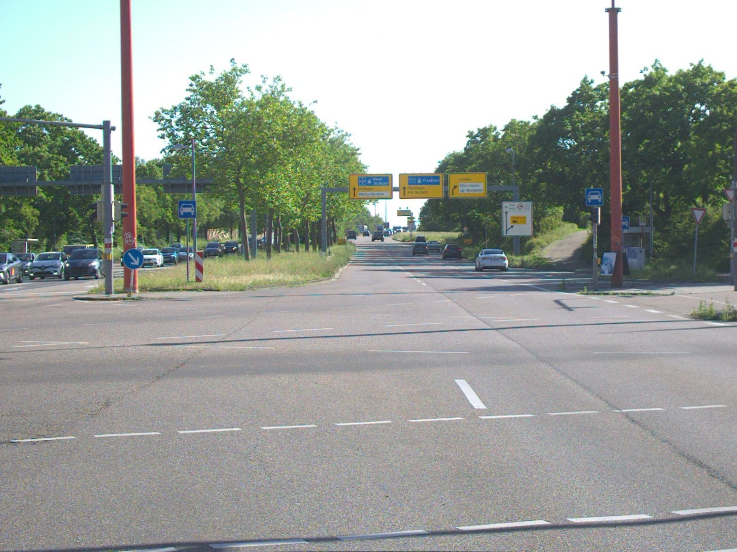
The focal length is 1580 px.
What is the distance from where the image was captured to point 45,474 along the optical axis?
35.8 ft

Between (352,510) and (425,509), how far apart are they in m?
0.43

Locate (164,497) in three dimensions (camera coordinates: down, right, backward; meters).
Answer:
(1.37, -1.27, -9.83)

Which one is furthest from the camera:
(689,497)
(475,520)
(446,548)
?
(689,497)

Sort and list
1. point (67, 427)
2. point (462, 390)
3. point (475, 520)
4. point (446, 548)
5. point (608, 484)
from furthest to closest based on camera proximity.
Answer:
point (462, 390) > point (67, 427) > point (608, 484) > point (475, 520) > point (446, 548)

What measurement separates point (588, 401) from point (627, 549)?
25.1ft

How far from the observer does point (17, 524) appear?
28.6ft

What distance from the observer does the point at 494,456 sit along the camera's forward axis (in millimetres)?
11697

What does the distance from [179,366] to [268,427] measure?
6443 millimetres

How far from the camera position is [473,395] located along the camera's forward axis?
16.2 metres

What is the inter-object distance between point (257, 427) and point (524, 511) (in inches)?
184

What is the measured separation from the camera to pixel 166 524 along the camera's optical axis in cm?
875

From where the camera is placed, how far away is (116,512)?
30.6 ft

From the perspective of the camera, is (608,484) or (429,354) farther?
(429,354)

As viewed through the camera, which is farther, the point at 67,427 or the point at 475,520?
the point at 67,427

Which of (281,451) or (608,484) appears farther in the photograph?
(281,451)

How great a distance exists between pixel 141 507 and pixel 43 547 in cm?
134

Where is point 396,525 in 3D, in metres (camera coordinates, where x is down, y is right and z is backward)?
(1.37, 0.16, -8.69)

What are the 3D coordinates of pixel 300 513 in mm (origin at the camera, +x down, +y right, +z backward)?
(1363, -391, -9126)

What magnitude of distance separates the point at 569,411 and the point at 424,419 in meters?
1.56

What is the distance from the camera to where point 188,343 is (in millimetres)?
24255

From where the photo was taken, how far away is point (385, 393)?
16611 mm

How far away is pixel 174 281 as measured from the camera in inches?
2043
